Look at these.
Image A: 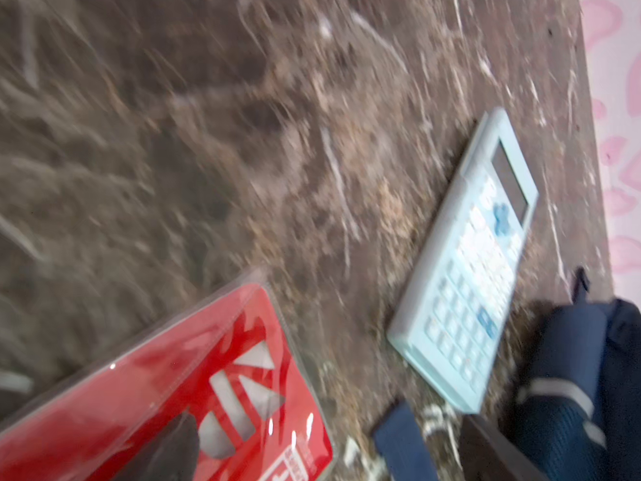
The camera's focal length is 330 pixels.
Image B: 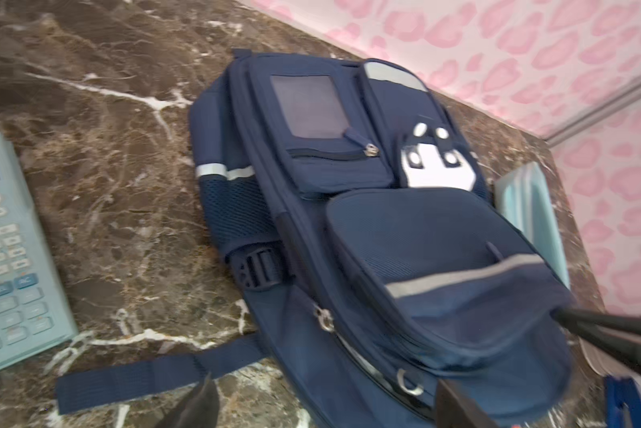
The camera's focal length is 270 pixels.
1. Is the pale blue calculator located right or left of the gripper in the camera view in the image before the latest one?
right
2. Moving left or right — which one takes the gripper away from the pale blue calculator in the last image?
right
